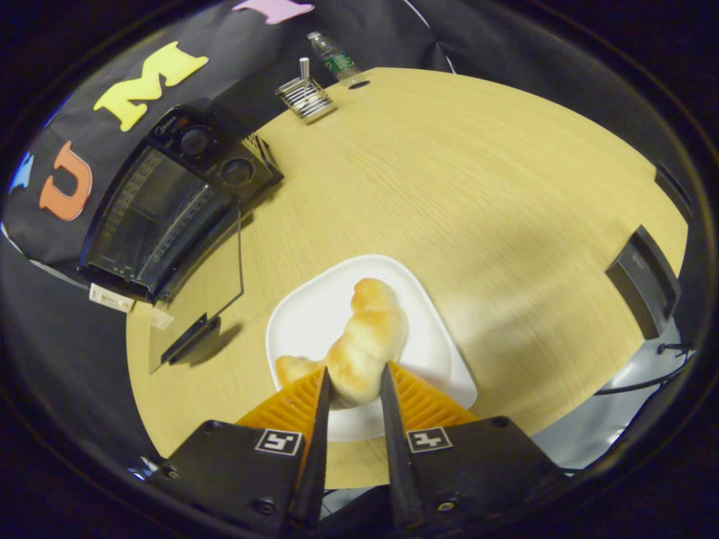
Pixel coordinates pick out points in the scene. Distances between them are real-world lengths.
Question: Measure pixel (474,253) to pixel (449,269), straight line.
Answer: ~0.022 meters

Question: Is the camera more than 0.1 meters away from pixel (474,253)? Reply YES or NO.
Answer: YES

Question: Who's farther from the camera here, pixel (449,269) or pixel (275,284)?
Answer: pixel (275,284)

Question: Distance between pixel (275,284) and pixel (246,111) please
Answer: ~0.681 meters

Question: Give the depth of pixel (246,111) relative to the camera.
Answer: ~0.506 meters

